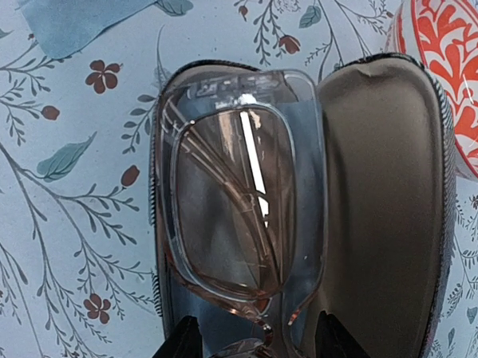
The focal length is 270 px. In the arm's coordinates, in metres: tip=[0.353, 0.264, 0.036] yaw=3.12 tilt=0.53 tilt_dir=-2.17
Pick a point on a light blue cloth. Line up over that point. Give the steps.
Light blue cloth: pixel (65, 25)
Going straight down, the gripper lands at: (252, 318)
Gap right in the image ≈ -0.087 m
Gap up in the image ≈ 0.135 m
Image right, in the arm's axes = (cos(yaw), sin(yaw)) = (cos(3.12), sin(3.12)) = (-1.000, 0.022)
Image up, in the arm's axes = (-sin(yaw), cos(yaw)) = (-0.022, -1.000)
Move = gap right × image right + gap up × image up = -0.087 × (-1.000, 0.022) + 0.135 × (-0.022, -1.000) = (0.084, -0.137) m
New position = tip + move = (0.353, 0.264) + (0.084, -0.137) = (0.437, 0.127) m
Length of the move = √(0.084² + (-0.137)²) = 0.161 m
Lined up before the move (within 0.02 m)? 0.161 ≥ 0.02, so no
